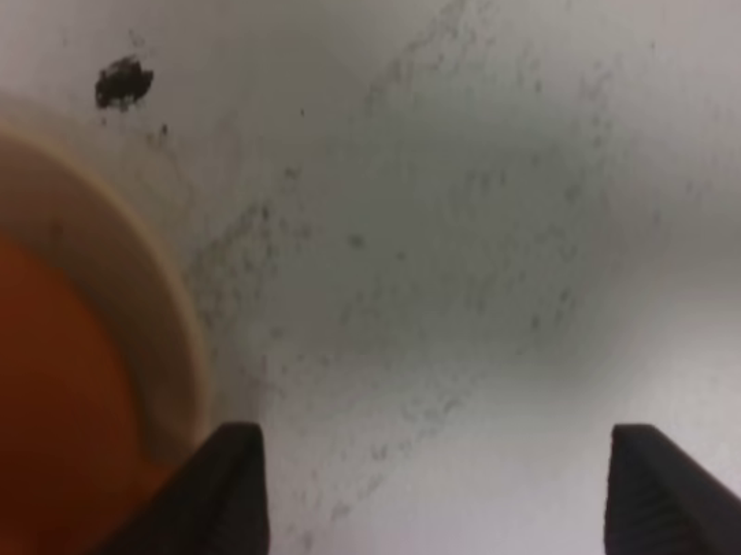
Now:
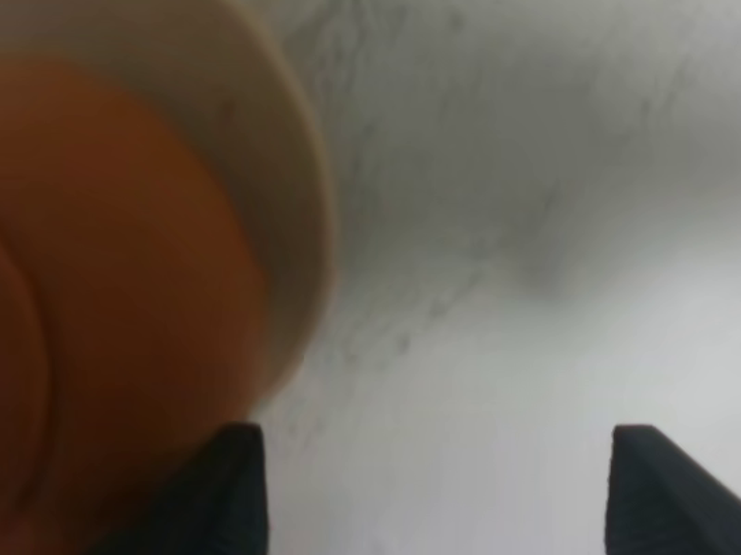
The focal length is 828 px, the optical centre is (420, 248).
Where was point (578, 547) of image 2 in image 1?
out of view
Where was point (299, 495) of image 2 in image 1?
out of view
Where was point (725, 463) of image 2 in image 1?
out of view
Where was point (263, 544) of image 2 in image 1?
on the gripper
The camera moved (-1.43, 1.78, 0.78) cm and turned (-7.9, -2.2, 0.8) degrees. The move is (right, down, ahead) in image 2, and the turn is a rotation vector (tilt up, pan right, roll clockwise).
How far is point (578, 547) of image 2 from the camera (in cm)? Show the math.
Same point in image 1: out of view, so can't triangulate
Depth ≈ 18.0 cm
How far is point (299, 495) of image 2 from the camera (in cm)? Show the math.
Same point in image 1: out of view, so can't triangulate
Depth ≈ 18.4 cm
